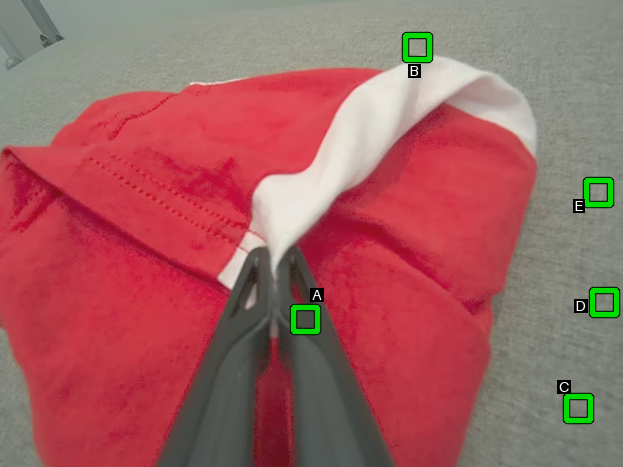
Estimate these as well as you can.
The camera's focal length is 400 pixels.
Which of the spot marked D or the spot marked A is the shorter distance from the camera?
The spot marked A.

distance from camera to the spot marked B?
Roughly 0.232 meters.

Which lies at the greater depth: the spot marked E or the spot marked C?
The spot marked E.

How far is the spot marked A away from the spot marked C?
Roughly 0.079 meters.

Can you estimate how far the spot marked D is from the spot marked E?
Roughly 0.043 meters.

